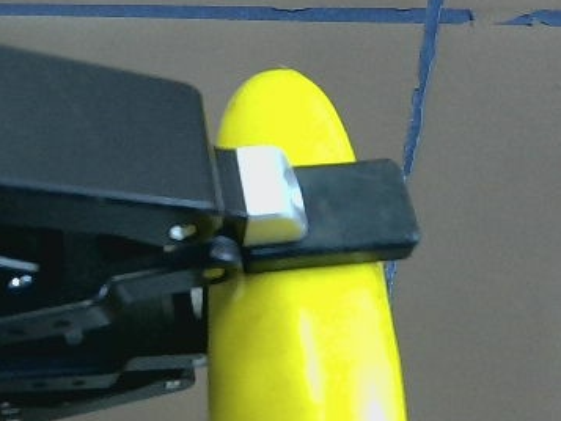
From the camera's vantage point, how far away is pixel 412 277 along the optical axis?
0.446 meters

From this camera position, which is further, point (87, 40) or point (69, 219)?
point (87, 40)

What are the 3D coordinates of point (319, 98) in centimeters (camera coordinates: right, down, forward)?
(0.9, -2.7, 17.5)

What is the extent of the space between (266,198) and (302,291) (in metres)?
0.021

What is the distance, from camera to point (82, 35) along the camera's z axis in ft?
1.850

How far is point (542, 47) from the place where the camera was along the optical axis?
44.2 cm

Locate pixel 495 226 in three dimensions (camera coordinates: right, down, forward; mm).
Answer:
(127, 10, 434)

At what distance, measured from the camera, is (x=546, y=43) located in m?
0.442

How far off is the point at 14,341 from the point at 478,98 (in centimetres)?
36.1

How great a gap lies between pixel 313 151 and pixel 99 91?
0.052 meters

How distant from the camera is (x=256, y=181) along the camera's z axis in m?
0.142

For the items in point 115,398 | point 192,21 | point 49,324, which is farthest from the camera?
point 192,21

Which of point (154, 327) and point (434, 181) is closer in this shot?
point (154, 327)

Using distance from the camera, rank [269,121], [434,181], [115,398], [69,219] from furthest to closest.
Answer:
[434,181] > [115,398] > [269,121] > [69,219]

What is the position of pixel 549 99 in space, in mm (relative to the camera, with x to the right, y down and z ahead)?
(158, -65, 436)

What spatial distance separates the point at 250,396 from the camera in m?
0.142

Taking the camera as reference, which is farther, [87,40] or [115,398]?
[87,40]

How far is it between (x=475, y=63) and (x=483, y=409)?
0.681 feet

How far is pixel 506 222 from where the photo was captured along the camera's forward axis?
433 millimetres

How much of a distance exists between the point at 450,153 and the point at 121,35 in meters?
0.264

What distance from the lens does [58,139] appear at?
12.4 cm

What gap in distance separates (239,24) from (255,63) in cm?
3.3

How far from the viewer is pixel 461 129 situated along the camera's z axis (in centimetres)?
45.1
